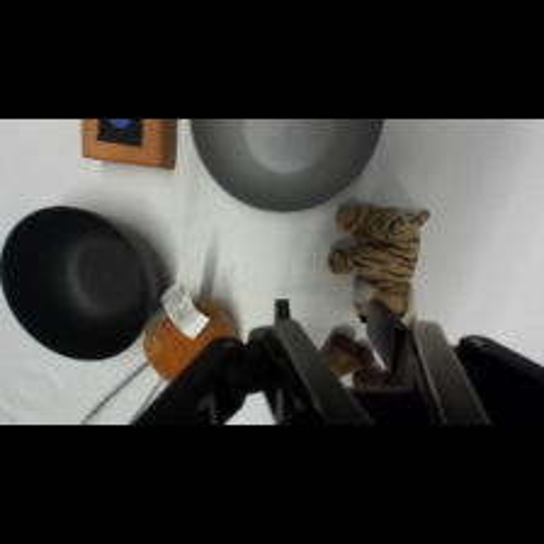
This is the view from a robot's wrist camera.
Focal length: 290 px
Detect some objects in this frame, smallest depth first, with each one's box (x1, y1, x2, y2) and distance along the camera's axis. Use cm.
1. tiger plush toy: [328, 206, 430, 318], 30.3 cm
2. orange wooden box: [83, 119, 177, 170], 30.5 cm
3. orange object with tag: [143, 301, 238, 381], 30.8 cm
4. gray bowl: [192, 119, 384, 211], 32.7 cm
5. black bowl: [0, 209, 155, 359], 38.1 cm

